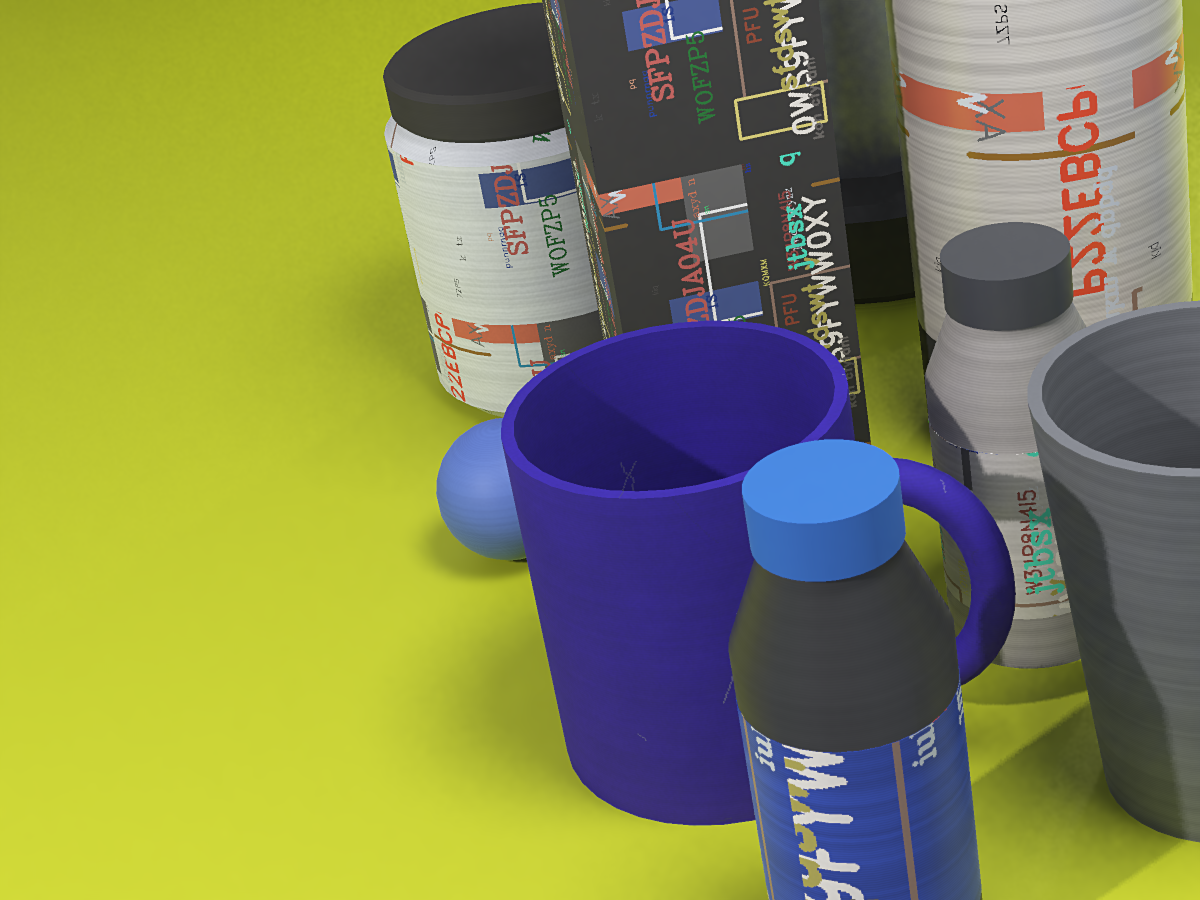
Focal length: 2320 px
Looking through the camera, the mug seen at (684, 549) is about 503mm away.
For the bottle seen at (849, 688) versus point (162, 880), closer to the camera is the bottle seen at (849, 688).
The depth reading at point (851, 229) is 736mm.
